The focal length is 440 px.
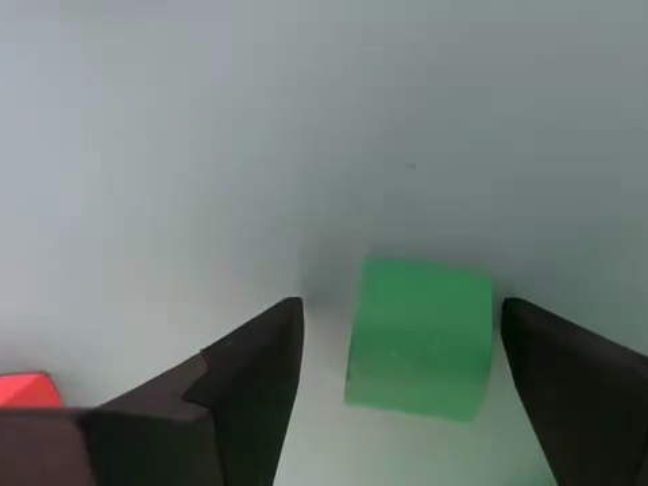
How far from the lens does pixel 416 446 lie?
121mm

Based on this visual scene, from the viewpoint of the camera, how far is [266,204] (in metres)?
0.103

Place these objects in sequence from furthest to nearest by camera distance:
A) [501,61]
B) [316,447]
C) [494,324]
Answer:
[316,447], [494,324], [501,61]

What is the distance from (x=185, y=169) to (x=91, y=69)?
0.092ft

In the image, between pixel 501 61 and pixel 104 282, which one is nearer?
pixel 501 61

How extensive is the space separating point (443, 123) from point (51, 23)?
0.085m

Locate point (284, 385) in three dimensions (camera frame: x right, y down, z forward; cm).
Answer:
(-0.8, 2.9, 9.0)

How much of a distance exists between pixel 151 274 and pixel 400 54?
0.080 m

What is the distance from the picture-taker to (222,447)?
0.208 ft

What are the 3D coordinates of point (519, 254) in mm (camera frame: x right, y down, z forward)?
(45, 3, 96)

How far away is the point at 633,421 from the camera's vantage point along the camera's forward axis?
58 millimetres

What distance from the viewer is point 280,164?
9.9cm

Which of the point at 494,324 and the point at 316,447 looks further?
the point at 316,447

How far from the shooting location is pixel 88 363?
0.131 meters

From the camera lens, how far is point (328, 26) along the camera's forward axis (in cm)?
8.7

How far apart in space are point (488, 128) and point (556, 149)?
1.5 centimetres

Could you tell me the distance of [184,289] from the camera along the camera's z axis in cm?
11.6
